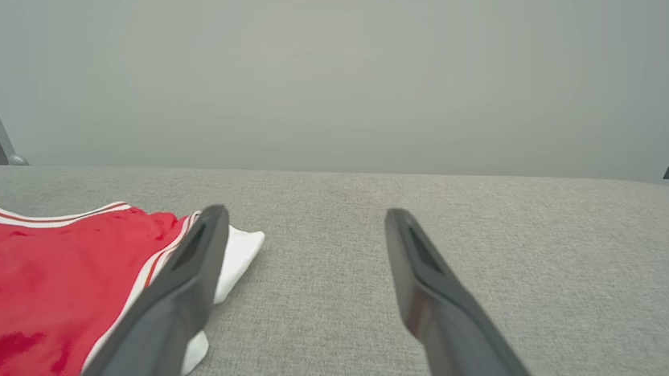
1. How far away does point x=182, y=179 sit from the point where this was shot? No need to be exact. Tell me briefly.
Close to 38 cm.
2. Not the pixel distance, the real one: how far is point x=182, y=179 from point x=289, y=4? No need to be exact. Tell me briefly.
Close to 27 cm.
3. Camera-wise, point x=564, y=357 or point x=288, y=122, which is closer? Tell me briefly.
point x=564, y=357
